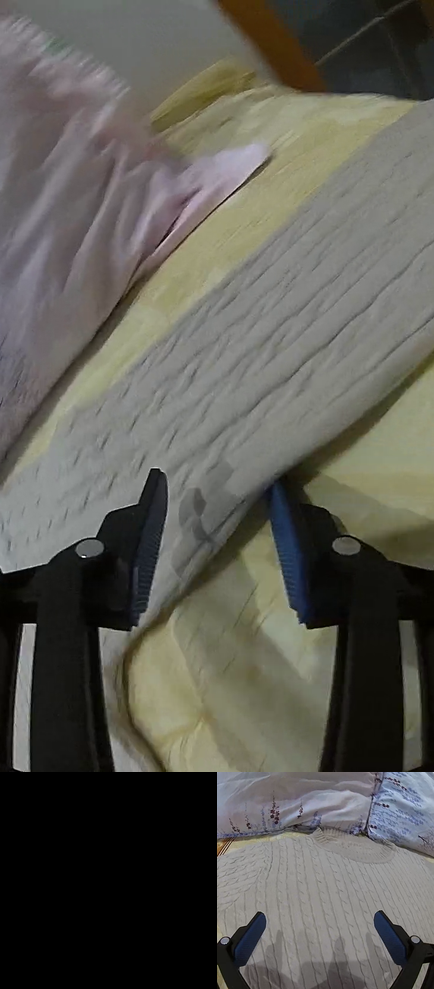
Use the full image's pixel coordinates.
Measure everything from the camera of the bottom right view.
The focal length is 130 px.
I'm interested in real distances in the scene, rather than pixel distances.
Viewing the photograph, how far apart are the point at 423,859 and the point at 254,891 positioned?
1.367 ft

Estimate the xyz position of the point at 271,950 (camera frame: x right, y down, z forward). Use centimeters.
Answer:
(-6.0, 7.9, 12.1)

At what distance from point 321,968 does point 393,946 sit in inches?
3.47

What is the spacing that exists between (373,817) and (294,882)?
0.259m

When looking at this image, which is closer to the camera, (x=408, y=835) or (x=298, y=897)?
(x=298, y=897)

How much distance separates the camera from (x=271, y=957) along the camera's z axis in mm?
117

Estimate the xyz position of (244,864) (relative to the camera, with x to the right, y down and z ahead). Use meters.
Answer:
(-0.139, -0.026, 0.192)

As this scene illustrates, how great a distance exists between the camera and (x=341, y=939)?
0.483 ft

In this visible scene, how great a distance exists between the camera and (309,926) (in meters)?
0.151

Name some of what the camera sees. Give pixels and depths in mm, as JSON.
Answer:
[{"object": "ribbed collar", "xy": [363, 853], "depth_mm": 266}, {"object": "sweater", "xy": [321, 891], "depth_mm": 187}, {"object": "floral pillow", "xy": [289, 791], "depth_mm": 205}]

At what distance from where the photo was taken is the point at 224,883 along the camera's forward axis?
165 millimetres

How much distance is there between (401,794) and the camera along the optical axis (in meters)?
0.239

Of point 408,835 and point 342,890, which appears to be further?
point 408,835

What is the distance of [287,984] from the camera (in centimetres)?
10.0

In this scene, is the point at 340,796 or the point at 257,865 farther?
the point at 340,796

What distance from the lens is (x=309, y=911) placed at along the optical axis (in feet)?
0.535

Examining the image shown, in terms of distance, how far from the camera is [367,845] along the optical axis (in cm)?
29.3

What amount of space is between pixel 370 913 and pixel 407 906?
8.3 cm
